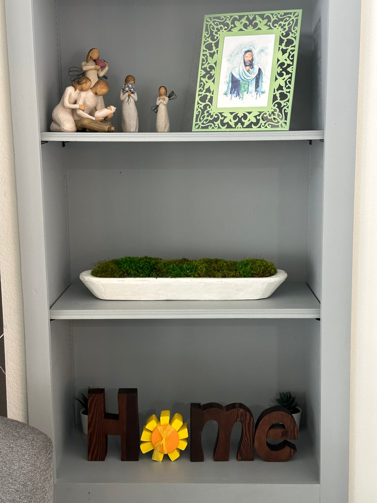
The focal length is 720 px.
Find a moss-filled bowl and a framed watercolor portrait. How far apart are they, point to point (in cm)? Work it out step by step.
Moss-filled bowl: pixel (182, 279), depth ~ 175.8 cm
Framed watercolor portrait: pixel (246, 71), depth ~ 171.7 cm
Offset across the image ~ 52.0 cm
Depth offset = 175.8 - 171.7 = 4.1 cm
Total distance = sqrt(offset across the image**2 + depth offset**2) = sqrt(52.0**2 + 4.1**2) = 52.2 cm
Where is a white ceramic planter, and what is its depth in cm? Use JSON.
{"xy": [182, 287], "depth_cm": 176.5}
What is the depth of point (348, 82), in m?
1.616
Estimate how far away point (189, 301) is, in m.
1.771
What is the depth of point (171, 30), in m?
1.861
